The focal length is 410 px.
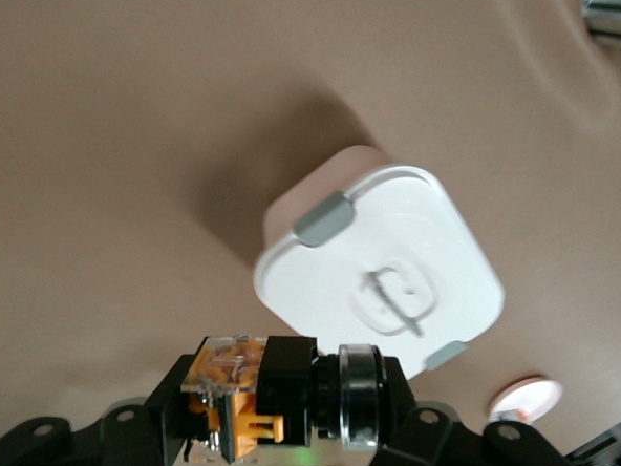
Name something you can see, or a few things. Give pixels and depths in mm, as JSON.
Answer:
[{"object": "orange switch", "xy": [243, 421], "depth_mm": 125}]

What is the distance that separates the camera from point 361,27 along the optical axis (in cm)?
47.3

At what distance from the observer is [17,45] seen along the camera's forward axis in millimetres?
413

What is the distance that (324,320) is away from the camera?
50.5cm

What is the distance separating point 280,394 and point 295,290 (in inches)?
13.43

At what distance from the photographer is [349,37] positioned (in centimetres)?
47.6

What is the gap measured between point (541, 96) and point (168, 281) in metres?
0.604

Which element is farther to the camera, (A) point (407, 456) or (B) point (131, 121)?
(B) point (131, 121)

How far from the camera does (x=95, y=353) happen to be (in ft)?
2.130

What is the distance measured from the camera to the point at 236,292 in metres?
0.645

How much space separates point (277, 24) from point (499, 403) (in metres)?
0.981

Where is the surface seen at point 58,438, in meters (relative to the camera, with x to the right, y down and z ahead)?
(-0.064, 0.052, 0.102)

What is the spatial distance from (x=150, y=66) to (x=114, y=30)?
1.83 inches

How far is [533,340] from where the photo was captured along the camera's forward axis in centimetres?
89.4

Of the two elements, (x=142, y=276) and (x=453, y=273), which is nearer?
(x=453, y=273)

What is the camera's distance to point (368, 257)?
463 millimetres

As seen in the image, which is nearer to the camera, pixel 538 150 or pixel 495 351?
pixel 538 150

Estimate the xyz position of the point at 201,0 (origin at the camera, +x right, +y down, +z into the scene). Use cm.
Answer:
(-11.5, -24.5, 42.6)
